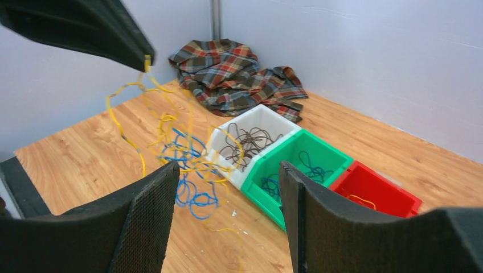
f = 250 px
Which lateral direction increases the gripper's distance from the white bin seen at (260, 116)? left
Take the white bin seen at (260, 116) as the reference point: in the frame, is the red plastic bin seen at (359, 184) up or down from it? down
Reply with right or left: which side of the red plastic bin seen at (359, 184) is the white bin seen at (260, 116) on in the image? left
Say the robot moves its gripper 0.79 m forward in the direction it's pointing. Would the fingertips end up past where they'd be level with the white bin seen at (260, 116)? Yes
